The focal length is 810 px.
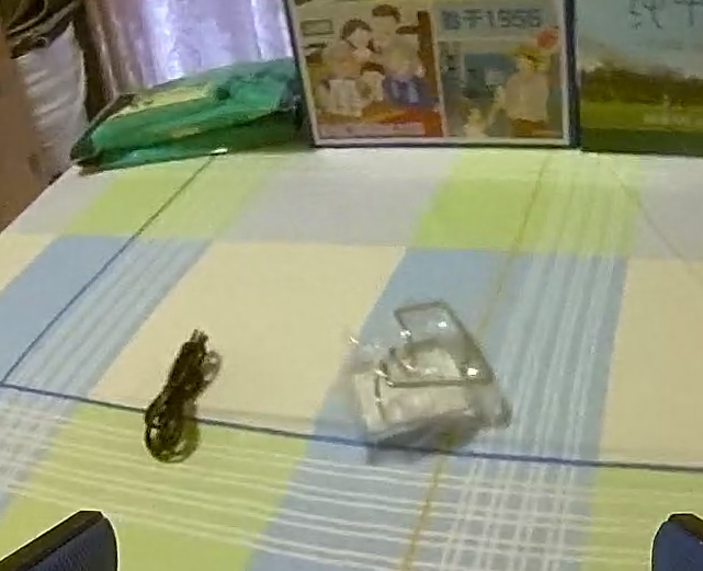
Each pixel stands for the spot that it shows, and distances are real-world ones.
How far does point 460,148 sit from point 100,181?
0.312 m

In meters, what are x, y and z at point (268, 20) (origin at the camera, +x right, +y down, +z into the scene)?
(-0.169, -0.533, 1.592)

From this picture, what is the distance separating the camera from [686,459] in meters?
0.355

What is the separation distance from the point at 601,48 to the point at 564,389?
28.2cm

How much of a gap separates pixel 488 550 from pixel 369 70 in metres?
0.409

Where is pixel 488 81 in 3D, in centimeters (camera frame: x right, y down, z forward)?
(10.3, -15.5, 60.5)

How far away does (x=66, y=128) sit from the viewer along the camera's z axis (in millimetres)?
1590

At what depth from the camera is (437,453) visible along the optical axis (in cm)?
38.8

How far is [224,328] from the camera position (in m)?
0.498

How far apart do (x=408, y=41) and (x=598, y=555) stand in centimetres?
41.6

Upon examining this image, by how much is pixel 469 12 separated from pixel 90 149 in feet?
1.153

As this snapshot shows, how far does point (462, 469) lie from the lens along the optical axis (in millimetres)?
376

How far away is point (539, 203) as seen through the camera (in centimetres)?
55.9

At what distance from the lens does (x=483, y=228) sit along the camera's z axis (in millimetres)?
546

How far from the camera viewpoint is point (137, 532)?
0.374m

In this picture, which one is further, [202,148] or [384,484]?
[202,148]

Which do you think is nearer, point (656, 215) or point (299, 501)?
point (299, 501)

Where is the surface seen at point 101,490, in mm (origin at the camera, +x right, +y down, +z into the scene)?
(-129, 104, 400)

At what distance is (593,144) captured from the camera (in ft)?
1.990

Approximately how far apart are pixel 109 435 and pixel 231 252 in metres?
0.178

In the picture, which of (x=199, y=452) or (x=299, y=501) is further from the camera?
(x=199, y=452)

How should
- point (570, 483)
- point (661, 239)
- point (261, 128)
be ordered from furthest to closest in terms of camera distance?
point (261, 128) → point (661, 239) → point (570, 483)

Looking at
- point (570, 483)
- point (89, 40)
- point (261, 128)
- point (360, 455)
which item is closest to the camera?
point (570, 483)
